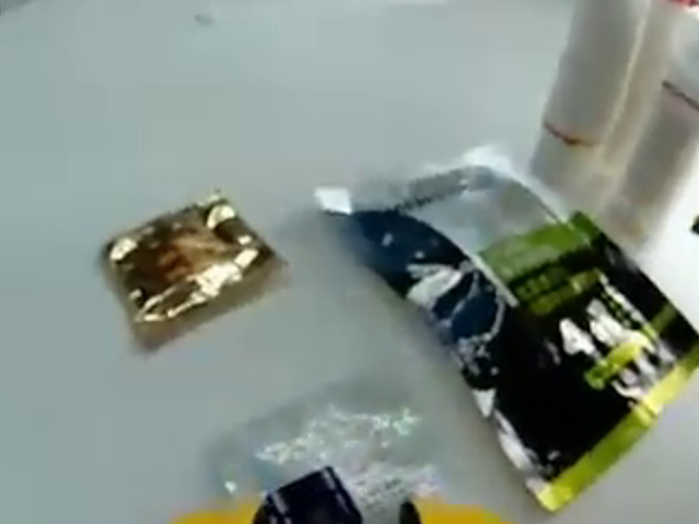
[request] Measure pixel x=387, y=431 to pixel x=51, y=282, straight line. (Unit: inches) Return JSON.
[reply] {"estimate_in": 6.0}
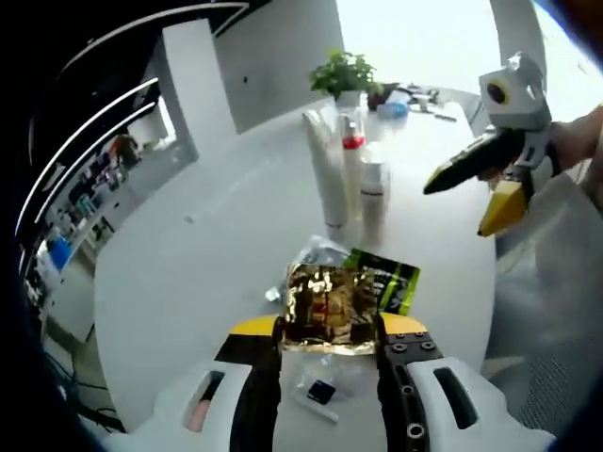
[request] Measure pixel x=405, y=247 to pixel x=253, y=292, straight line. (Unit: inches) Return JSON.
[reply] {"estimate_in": 8.4}
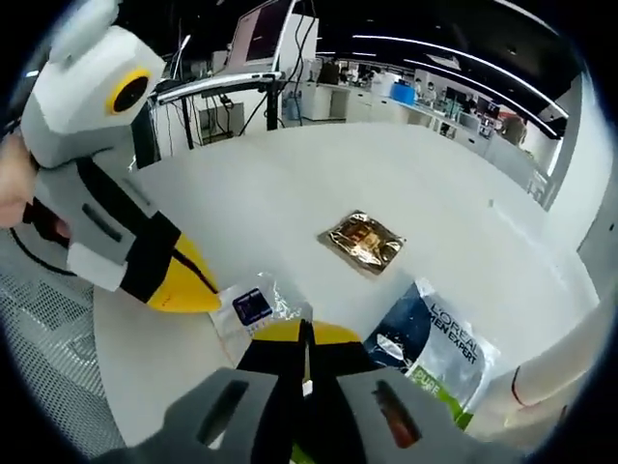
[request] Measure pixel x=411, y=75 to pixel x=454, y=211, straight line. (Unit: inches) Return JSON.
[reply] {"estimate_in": 213.5}
